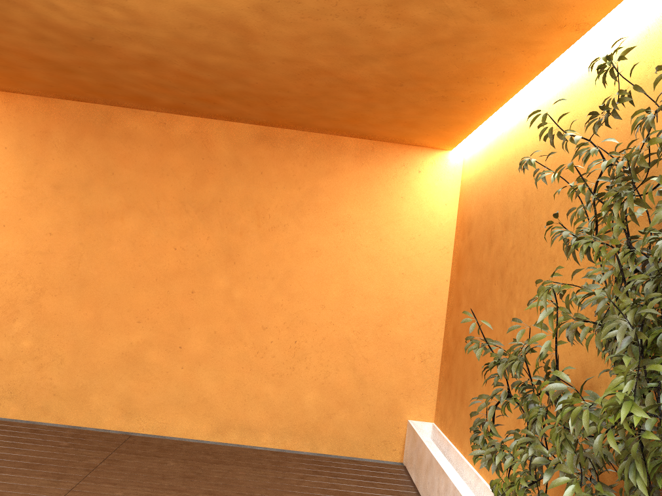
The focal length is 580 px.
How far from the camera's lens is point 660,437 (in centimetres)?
177

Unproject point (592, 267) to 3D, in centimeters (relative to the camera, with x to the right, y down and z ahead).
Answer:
(113, 9, 251)

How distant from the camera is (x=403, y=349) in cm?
550

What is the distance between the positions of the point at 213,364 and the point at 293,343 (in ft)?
2.54

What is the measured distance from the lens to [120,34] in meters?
3.69

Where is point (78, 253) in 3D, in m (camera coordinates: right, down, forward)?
(-2.36, 0.05, 5.41)

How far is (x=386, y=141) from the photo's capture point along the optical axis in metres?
5.58

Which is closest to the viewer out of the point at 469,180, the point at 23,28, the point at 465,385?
the point at 23,28

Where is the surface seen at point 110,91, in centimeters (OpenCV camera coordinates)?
(-191, -135, 503)

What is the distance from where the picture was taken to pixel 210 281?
5.45 metres

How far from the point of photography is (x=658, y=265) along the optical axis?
179 cm

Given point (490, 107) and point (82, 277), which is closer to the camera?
point (490, 107)

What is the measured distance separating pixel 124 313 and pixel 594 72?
14.2ft

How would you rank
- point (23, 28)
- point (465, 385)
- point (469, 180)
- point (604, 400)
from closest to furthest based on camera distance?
1. point (604, 400)
2. point (23, 28)
3. point (465, 385)
4. point (469, 180)

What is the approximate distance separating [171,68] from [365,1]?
1.89 m

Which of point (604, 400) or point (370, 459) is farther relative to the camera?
point (370, 459)

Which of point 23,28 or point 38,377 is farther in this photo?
point 38,377

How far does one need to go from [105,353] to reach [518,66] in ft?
14.0

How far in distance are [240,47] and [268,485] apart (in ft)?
10.4

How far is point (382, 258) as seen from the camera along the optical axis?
218 inches

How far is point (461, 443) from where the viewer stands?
14.9 feet

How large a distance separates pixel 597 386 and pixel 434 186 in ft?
10.5

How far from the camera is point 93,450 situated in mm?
4698
